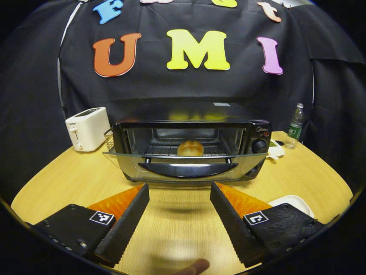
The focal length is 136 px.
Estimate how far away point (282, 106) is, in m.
0.66
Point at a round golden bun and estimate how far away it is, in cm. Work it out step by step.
Position in the image: (190, 147)
Edges: (178, 148), (203, 148)
Size in pixels = 203 - 178 = 25 px
True size ~ 6.2 cm
Distance from the camera = focal length * true size / size in pixels = 136 * 6.2 / 25 = 33.7 cm
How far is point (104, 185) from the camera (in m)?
0.28
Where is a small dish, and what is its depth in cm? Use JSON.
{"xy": [275, 150], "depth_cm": 39.6}
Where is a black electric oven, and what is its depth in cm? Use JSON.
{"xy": [258, 134], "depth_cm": 22.6}
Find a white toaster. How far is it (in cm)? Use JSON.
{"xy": [87, 128], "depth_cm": 39.8}
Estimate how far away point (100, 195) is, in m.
0.24
